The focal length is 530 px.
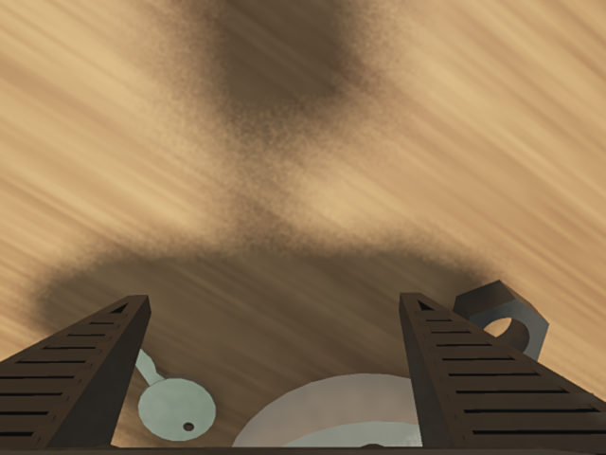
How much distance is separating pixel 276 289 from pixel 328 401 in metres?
0.04

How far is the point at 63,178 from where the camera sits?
15.6cm

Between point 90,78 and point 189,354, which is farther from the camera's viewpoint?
point 189,354

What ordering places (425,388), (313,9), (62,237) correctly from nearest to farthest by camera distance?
(425,388)
(313,9)
(62,237)

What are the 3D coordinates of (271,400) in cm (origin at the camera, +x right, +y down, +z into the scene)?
(-1.1, 6.1, 18.7)

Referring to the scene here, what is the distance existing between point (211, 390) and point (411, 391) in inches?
2.70

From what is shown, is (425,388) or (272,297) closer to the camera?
(425,388)

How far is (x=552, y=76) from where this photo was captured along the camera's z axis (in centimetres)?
15.1

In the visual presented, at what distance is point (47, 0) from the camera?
0.457ft

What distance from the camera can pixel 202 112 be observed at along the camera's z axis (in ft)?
0.49

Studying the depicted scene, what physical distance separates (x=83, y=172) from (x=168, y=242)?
3.2 centimetres

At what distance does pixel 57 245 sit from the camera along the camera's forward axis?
16.3 centimetres

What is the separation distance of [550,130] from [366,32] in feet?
0.20

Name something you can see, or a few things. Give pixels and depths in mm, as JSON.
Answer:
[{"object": "nut", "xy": [505, 305], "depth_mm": 161}, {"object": "key", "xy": [174, 402], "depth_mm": 182}]

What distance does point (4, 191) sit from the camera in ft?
0.52

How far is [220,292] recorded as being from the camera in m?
0.17

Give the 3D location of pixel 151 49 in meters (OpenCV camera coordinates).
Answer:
(-0.041, -0.048, 0.145)

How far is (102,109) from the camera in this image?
0.491 ft
